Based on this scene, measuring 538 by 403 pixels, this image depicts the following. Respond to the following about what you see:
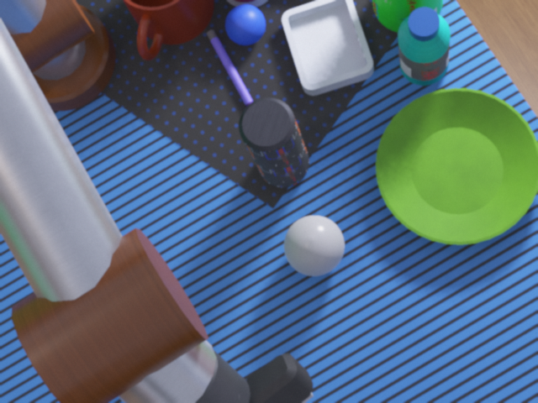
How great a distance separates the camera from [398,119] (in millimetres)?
1094

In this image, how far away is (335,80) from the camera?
111.9 cm

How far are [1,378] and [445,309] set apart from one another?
45.9 cm

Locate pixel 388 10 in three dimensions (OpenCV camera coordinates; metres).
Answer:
(0.122, -0.194, 1.092)

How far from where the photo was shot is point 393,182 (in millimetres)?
1086

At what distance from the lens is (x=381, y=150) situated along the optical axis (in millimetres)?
1087

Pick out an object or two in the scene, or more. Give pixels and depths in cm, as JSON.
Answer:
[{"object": "pen", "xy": [229, 67], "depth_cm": 114.9}, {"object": "tray", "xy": [327, 45], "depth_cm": 114.6}]

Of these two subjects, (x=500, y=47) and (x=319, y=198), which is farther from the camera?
(x=500, y=47)

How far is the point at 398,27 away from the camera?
1123mm

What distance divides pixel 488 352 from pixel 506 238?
11.5cm

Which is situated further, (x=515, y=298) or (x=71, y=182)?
(x=515, y=298)

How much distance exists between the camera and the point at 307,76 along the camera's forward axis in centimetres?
114.0

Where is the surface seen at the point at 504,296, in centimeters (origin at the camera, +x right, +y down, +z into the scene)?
(23.2, 9.4, 105.7)

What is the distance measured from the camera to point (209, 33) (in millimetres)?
1162

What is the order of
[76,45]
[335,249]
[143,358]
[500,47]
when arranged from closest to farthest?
[143,358] → [335,249] → [76,45] → [500,47]

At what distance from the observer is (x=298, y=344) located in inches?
42.26

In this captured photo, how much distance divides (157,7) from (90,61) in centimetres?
10.7

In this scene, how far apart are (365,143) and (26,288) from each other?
15.18 inches
